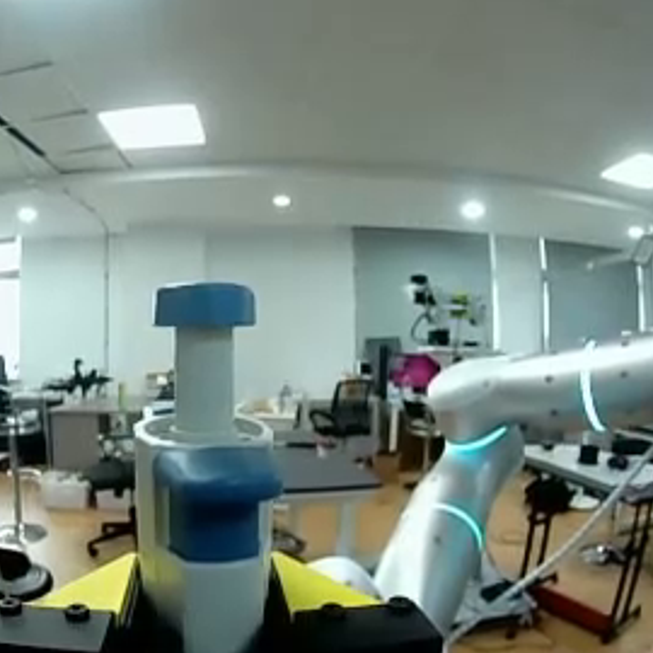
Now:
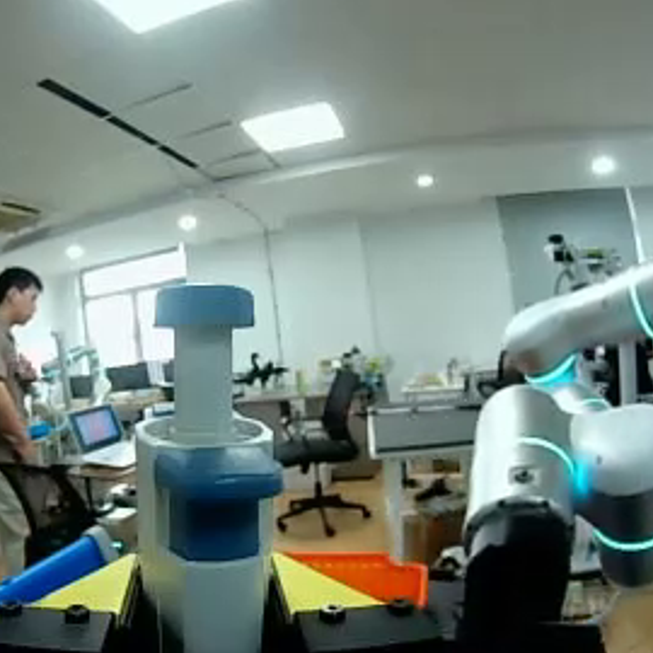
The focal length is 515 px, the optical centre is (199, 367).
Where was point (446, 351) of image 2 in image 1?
[279, 378]
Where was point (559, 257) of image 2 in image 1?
[420, 299]
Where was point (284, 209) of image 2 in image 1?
[129, 212]
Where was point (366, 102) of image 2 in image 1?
[233, 111]
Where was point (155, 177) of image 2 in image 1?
[0, 161]
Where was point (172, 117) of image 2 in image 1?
[27, 97]
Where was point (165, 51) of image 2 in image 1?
[32, 21]
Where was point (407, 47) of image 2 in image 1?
[294, 59]
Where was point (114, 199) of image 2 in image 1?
out of view
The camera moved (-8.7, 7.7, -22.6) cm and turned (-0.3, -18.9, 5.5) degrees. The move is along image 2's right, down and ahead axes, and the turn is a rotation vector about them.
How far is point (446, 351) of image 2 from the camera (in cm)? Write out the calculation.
Match in image 1: (279, 378)
Lens distortion: too large to triangulate
Depth ≈ 493.1 cm
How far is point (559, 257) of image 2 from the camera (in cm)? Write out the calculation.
Match in image 1: (420, 299)
Lens distortion: too large to triangulate
Depth ≈ 194.6 cm
